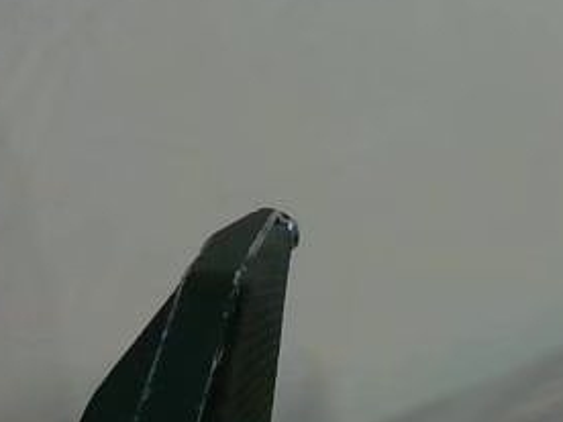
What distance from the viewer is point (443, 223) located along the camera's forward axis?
1.009 feet

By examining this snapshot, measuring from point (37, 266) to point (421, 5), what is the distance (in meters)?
0.19

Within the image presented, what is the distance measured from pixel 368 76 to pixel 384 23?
26mm

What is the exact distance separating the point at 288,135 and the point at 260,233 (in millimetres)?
239

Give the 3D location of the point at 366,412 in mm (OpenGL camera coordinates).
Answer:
(31, -73, -308)

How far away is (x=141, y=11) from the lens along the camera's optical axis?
0.38 m

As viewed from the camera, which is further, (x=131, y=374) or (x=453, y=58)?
(x=453, y=58)

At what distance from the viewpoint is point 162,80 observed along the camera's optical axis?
0.36 m

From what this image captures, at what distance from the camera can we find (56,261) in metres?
0.35

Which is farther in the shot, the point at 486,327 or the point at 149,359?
the point at 486,327

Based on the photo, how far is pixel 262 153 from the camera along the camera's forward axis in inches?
13.29

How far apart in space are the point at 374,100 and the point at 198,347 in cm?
26.1

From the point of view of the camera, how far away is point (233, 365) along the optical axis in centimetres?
8.3

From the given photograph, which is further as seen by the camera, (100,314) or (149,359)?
(100,314)

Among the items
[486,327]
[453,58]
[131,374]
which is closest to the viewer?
[131,374]

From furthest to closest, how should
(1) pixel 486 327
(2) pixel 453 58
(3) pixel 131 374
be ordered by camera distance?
(2) pixel 453 58 > (1) pixel 486 327 > (3) pixel 131 374

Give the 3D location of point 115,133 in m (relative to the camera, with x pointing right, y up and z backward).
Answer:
(-0.069, 0.034, -0.360)

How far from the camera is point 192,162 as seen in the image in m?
0.34

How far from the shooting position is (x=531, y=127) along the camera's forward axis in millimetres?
312

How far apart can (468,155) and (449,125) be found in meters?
0.01

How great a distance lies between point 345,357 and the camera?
0.31m

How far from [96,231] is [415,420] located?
0.481 feet

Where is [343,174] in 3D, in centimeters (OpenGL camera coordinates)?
(2.5, 1.5, -32.5)
